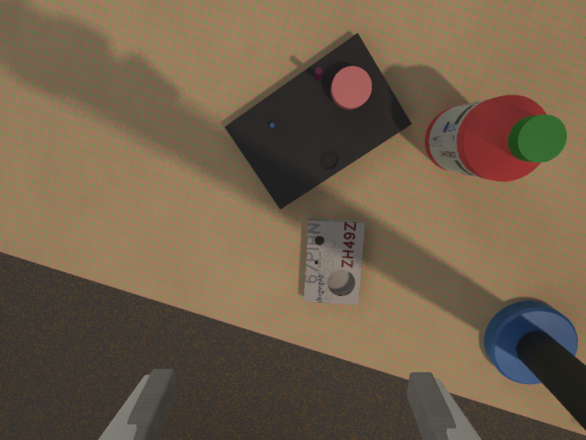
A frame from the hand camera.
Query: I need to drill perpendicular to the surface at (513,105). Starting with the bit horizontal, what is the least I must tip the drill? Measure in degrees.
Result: 33°
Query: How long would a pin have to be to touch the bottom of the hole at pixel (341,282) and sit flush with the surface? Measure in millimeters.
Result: 13 mm
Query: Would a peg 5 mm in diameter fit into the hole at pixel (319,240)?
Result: yes
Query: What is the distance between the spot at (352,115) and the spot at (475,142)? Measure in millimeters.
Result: 129 mm
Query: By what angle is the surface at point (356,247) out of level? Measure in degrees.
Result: 0°
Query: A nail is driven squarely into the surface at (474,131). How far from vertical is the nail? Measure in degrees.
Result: 57°
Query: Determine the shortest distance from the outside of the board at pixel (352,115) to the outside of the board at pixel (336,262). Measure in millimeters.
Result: 25 mm
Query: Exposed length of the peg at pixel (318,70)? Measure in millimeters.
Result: 37 mm
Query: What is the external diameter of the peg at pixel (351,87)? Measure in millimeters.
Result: 37 mm
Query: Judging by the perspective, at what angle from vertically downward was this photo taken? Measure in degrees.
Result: 12°
